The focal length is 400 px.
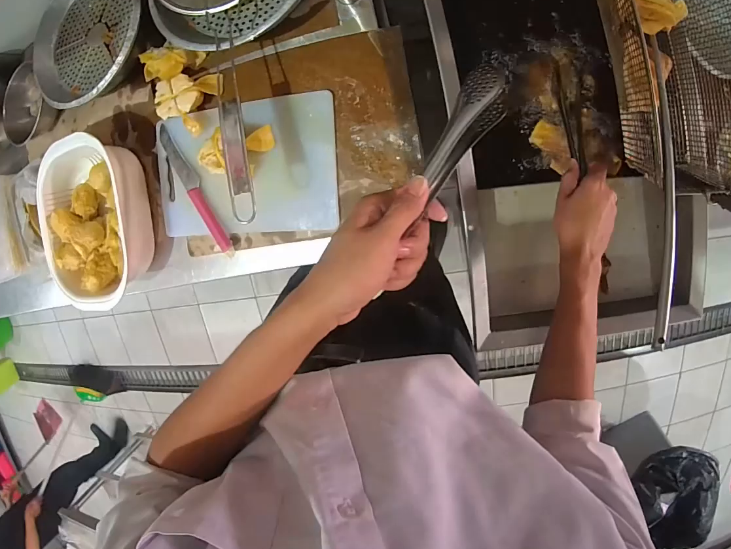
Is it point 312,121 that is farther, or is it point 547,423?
point 312,121

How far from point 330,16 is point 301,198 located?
26.4cm

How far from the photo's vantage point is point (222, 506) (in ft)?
0.72

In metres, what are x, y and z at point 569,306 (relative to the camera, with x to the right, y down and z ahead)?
(0.237, 0.036, 0.423)

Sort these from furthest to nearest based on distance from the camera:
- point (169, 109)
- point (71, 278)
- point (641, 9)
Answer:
1. point (71, 278)
2. point (169, 109)
3. point (641, 9)

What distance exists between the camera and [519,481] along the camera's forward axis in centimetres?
24.8

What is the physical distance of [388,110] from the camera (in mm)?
493

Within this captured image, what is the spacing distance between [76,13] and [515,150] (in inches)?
31.41

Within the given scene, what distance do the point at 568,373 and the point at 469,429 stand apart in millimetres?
174

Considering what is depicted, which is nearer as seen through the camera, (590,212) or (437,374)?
(437,374)

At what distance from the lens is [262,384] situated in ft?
1.02

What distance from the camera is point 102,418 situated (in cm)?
189.2

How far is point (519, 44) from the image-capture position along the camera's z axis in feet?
1.77

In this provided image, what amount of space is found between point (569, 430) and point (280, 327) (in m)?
0.32

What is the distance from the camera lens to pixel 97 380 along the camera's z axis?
1838 mm

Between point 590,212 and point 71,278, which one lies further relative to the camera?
point 71,278

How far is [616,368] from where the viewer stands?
1.40 meters

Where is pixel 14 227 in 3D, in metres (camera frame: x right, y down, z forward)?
(-0.732, -0.100, 0.594)

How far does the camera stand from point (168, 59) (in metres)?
0.47

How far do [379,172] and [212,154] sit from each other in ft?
0.74

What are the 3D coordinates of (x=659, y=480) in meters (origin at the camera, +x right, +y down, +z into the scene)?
(1.019, 0.708, 0.974)

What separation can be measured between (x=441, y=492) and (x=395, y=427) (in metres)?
0.06

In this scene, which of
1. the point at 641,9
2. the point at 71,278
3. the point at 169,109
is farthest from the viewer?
the point at 71,278
